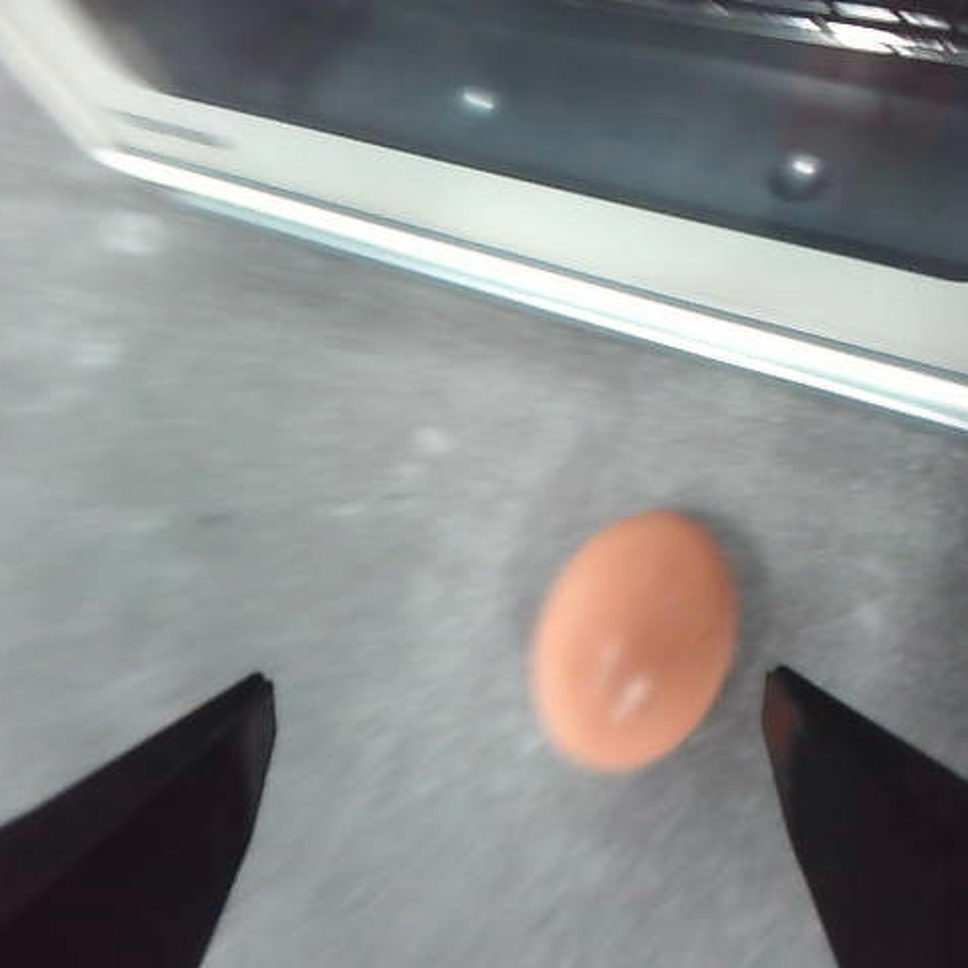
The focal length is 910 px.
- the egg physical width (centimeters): 4.3
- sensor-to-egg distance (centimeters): 19.0
